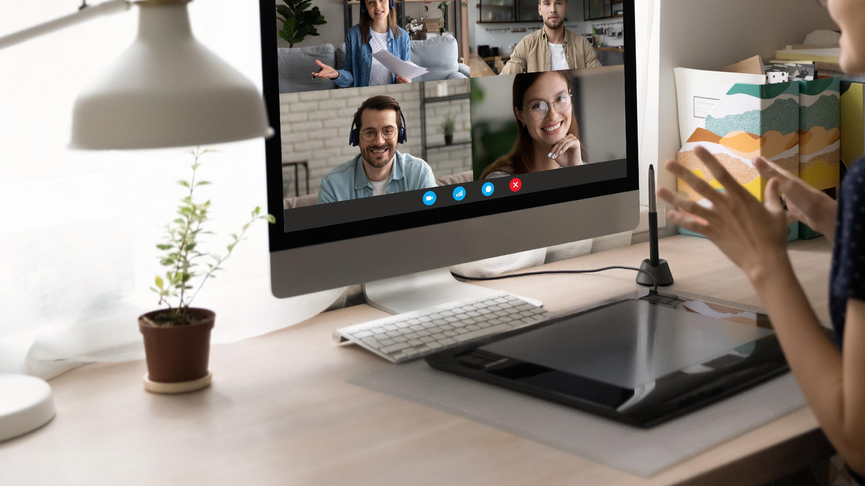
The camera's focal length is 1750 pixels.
depth of the graphics drawing tablet
[m]
=> 2.15 m.
Quick one: depth of the white keyboard (m)?
=> 2.28 m.
What's the depth to the monitor silver stand (m)?
=> 2.46 m.
Which is nearest the camera out of the spot at (530,203) and the spot at (760,259)?
=> The spot at (760,259).
what is distance of the spot at (348,118) to the camera
[m]
=> 2.20 m.
